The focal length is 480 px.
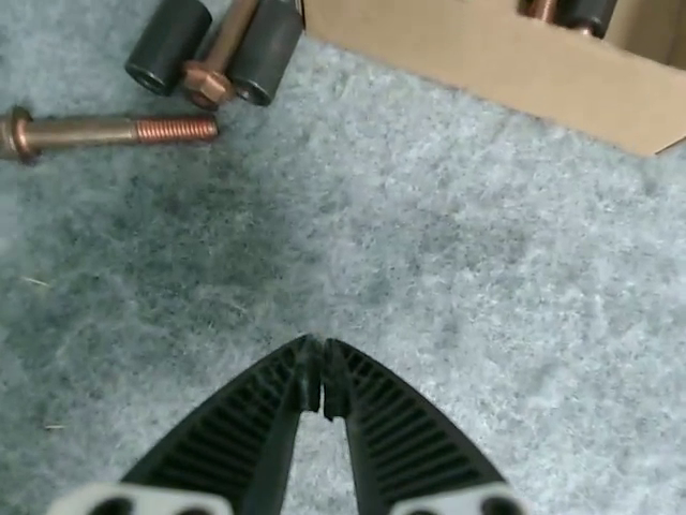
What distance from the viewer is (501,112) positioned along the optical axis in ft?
0.632

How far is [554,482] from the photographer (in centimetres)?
16.9

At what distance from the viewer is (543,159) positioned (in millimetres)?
191

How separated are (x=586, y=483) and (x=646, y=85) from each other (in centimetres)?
13.5

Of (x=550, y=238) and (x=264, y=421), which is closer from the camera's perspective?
(x=264, y=421)

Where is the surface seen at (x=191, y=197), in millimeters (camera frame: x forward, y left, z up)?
(176, 60, 22)

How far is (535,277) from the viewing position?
0.180 meters

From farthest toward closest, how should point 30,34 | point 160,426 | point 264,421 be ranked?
point 30,34, point 160,426, point 264,421

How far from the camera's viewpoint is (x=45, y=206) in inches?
6.76

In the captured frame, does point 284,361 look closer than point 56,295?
Yes

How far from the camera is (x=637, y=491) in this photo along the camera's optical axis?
0.171 meters

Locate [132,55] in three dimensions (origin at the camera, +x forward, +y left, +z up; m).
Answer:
(0.171, 0.079, 0.071)

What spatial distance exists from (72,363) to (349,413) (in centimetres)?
10.7

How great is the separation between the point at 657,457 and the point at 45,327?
0.714ft

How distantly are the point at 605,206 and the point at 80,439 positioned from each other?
20.5 cm

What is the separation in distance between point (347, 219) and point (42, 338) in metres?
0.111

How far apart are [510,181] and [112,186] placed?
0.149 metres

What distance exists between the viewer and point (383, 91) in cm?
19.0

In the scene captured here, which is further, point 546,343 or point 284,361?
point 546,343

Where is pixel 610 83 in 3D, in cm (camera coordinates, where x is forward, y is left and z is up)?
(15.9, -8.3, 5.7)

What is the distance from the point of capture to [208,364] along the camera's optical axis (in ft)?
0.536

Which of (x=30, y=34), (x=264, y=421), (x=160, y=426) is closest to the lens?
(x=264, y=421)

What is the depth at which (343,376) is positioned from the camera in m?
0.112
